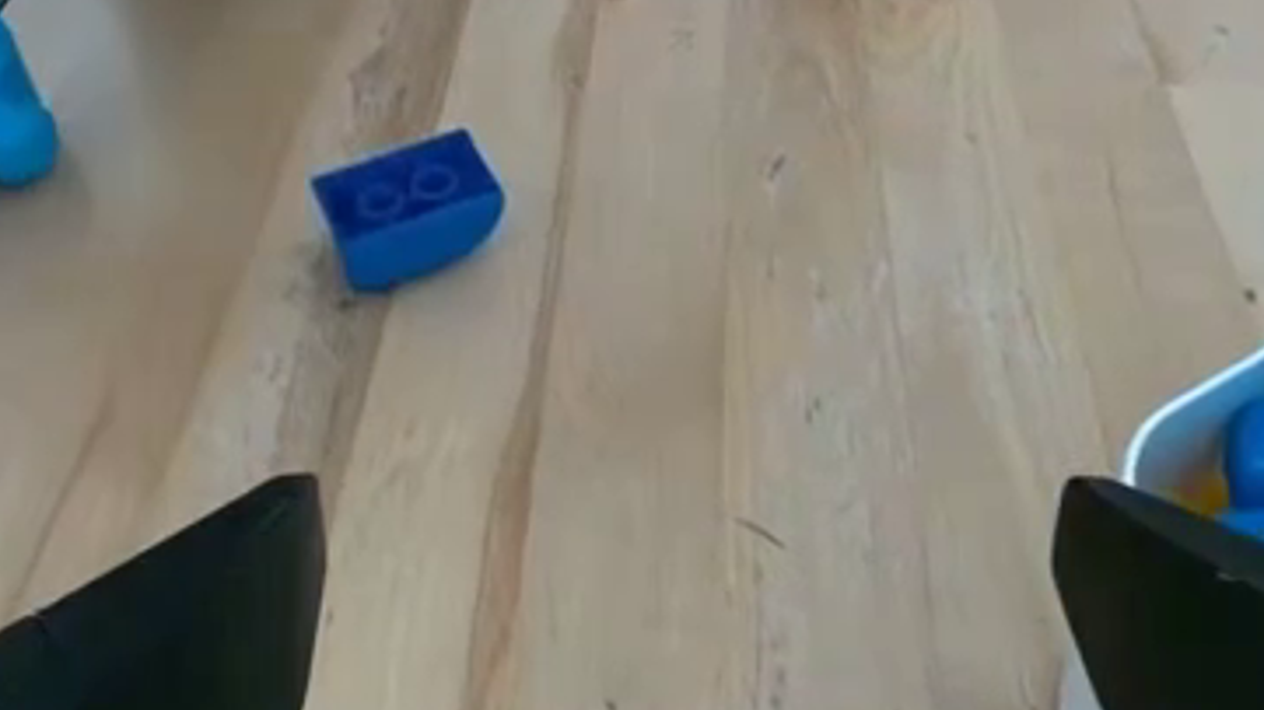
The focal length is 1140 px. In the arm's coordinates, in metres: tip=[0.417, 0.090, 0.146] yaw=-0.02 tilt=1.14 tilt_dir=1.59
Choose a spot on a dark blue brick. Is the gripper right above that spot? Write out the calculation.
Dark blue brick: at (414, 208)
Going straight down, the gripper lands: below the image
Error right in the image ~ -0.070 m
Error up in the image ~ 0.186 m
Image right, in the arm's axes = (cos(yaw), sin(yaw)) = (cos(-0.02), sin(-0.02)) = (1.000, -0.020)
Image up, in the arm's axes = (-sin(yaw), cos(yaw)) = (0.020, 1.000)
Move = error right * image right + error up * image up = -0.070 * (1.000, -0.020) + 0.186 * (0.020, 1.000) = (-0.066, 0.187) m
Goal = tip + move = (0.417, 0.090) + (-0.066, 0.187) = (0.351, 0.277) m
Length of the move = sqrt((-0.066)**2 + 0.187**2) = 0.198 m
Lined up (within 0.02 m)? 0.198 >= 0.02, so no
